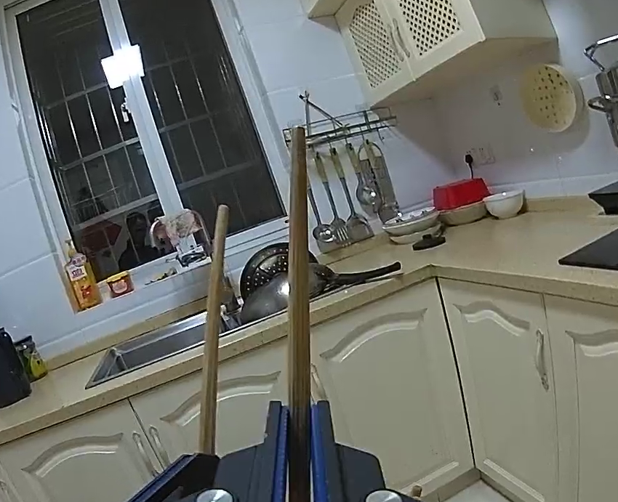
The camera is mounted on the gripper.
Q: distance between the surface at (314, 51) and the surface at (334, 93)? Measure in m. ~0.20 meters.
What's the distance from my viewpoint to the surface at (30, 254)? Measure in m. ~1.41 meters.
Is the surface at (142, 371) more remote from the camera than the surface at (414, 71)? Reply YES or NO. NO.
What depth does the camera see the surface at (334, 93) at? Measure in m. ~1.73 meters.
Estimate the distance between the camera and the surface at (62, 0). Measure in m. ~1.50 meters.
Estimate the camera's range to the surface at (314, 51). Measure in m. ~1.71 meters.
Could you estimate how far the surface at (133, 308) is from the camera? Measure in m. ~1.55 meters.
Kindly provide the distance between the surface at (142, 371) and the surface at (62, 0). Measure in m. ~1.60 meters.
